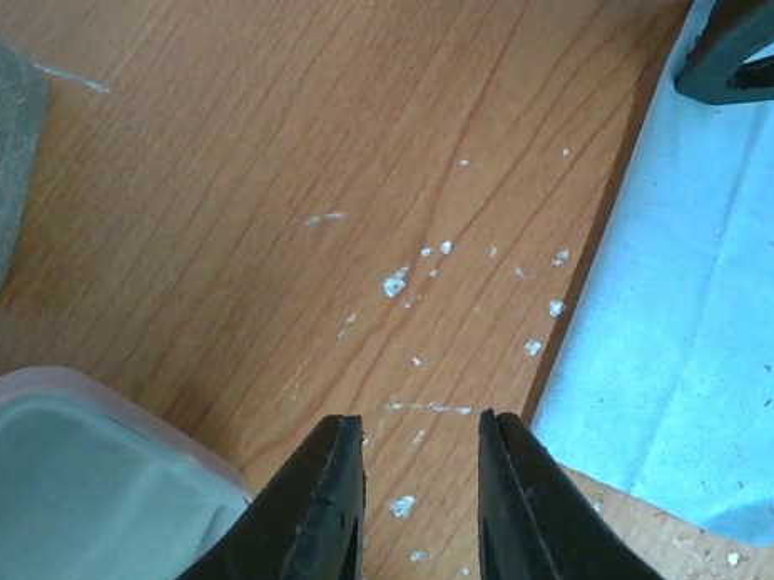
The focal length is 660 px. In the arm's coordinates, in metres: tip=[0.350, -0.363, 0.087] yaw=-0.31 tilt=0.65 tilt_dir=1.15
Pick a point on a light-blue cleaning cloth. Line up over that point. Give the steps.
Light-blue cleaning cloth: pixel (681, 398)
Spot straight below the gripper: (396, 414)
Offset right in the image ≈ 0.076 m
Offset up in the image ≈ 0.003 m
Image right, in the arm's axes = (cos(yaw), sin(yaw)) = (cos(-0.31), sin(-0.31)) = (0.952, -0.305)
Image up, in the arm's axes = (-sin(yaw), cos(yaw)) = (0.305, 0.952)
Move = offset right * image right + offset up * image up = 0.076 * (0.952, -0.305) + 0.003 * (0.305, 0.952) = (0.073, -0.020) m
New position = tip + move = (0.350, -0.363) + (0.073, -0.020) = (0.423, -0.383) m
Distance to move = sqrt(0.073^2 + (-0.020)^2) = 0.076 m
Already lined up (within 0.02 m)? 0.076 >= 0.02, so no
